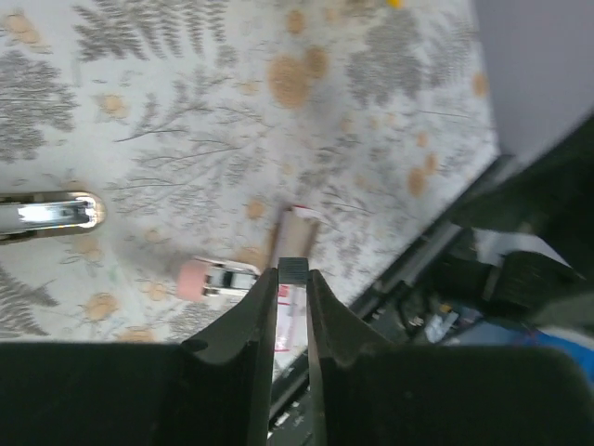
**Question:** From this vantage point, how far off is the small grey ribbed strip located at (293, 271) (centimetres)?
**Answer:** 14.8 centimetres

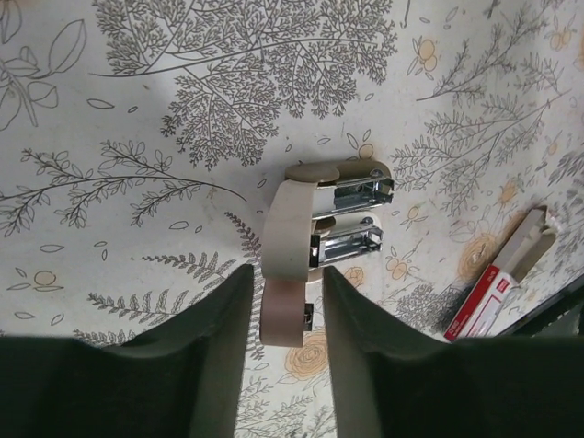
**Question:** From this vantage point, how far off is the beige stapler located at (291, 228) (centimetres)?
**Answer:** 12.8 centimetres

